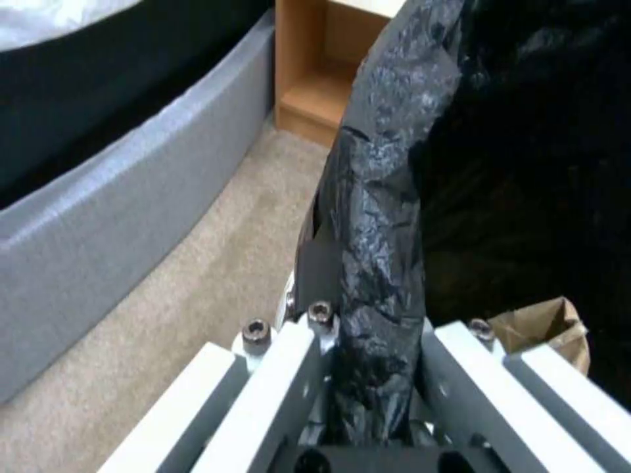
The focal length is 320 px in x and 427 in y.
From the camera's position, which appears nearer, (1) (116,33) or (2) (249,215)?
(1) (116,33)

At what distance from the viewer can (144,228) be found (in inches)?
21.64

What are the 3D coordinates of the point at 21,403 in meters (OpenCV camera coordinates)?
(-0.416, 0.179, 0.449)

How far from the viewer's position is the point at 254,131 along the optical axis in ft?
2.708

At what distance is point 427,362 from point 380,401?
0.054 ft

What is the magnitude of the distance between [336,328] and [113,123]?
0.530 m

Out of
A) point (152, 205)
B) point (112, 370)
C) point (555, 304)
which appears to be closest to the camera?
point (555, 304)

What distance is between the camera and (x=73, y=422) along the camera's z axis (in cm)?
44.2

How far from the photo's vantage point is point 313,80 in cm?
93.3

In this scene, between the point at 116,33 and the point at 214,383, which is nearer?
the point at 214,383

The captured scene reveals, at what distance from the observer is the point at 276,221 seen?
69.7 cm

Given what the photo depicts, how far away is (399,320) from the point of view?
0.092m

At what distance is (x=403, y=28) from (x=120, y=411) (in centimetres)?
52.5

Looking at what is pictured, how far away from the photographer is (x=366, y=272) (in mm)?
94

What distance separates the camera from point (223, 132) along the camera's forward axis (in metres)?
0.683

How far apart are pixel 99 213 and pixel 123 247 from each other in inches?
2.67

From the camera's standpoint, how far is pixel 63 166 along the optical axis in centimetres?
44.6

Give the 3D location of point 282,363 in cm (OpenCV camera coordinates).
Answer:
(-0.8, 2.4, 8.1)

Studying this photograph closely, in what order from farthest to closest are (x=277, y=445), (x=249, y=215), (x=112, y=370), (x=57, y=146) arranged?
(x=249, y=215)
(x=112, y=370)
(x=57, y=146)
(x=277, y=445)

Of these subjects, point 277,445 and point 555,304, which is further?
point 555,304

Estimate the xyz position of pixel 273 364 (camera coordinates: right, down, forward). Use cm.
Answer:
(-1.0, 2.4, 8.0)

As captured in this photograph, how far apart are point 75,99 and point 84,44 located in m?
0.057

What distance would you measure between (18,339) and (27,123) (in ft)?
0.711
